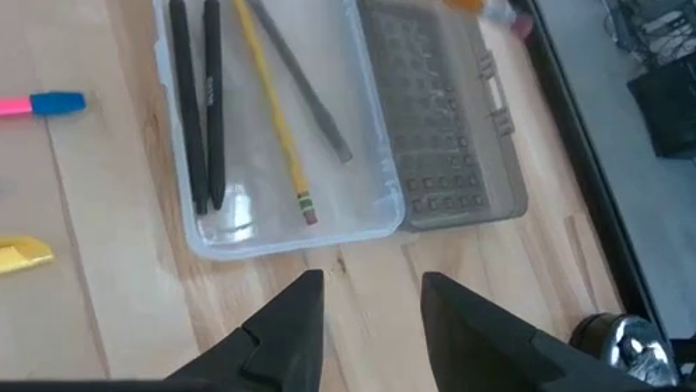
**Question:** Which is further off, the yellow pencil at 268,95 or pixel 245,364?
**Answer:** The yellow pencil at 268,95

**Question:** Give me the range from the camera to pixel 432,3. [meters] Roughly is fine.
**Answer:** 0.41 m

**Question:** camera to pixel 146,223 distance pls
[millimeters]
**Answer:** 243 mm

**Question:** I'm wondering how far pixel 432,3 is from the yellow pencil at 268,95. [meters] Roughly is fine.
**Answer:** 0.20 m

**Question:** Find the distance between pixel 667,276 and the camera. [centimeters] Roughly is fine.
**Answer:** 214 cm

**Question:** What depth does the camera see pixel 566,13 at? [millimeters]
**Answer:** 2338 mm

